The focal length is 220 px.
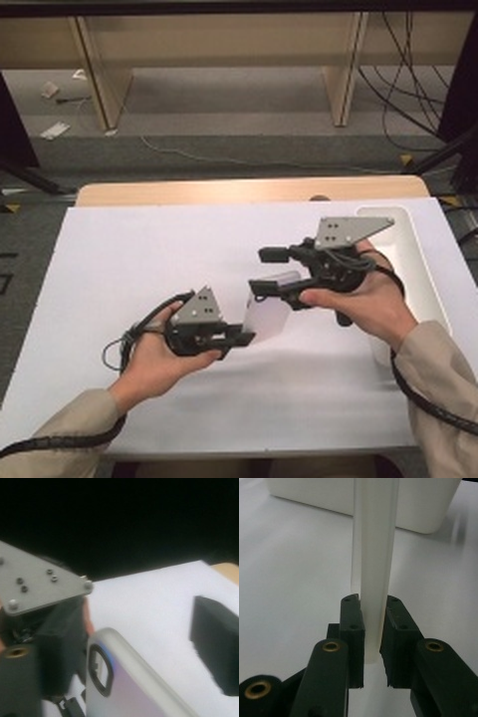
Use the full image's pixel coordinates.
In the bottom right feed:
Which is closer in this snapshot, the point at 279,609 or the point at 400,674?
the point at 400,674

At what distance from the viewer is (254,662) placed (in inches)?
6.38

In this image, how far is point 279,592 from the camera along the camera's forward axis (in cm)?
21.0

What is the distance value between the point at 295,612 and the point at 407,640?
0.460 ft

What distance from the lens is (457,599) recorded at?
0.222m

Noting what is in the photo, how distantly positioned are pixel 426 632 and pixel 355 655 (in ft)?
0.420

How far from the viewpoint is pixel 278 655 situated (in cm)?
16.7

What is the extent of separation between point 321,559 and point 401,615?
0.582 feet

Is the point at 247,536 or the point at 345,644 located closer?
the point at 345,644

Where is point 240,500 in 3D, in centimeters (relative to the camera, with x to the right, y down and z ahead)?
(-18.3, -15.1, 32.5)

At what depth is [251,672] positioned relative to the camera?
0.157 meters

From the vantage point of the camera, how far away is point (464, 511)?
13.54 inches

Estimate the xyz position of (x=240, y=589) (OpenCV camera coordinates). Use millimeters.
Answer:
(-117, -7, 208)

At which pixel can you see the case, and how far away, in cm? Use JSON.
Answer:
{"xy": [374, 553], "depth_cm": 7.2}

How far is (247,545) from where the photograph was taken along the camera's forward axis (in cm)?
25.4

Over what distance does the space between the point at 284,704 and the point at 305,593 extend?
158 mm

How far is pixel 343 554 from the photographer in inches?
10.08

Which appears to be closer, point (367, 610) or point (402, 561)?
point (367, 610)
